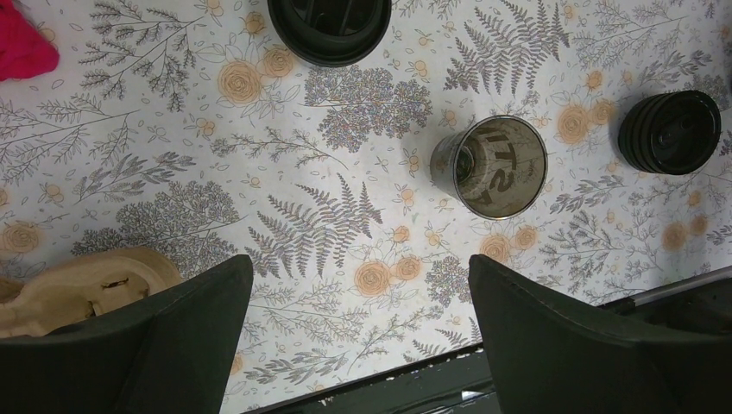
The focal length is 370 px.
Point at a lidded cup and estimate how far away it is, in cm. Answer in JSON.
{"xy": [332, 34], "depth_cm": 25.9}
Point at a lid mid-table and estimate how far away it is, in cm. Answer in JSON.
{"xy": [682, 134], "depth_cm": 41.3}
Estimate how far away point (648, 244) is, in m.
0.478
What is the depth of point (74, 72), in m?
0.318
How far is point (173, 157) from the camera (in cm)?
34.6
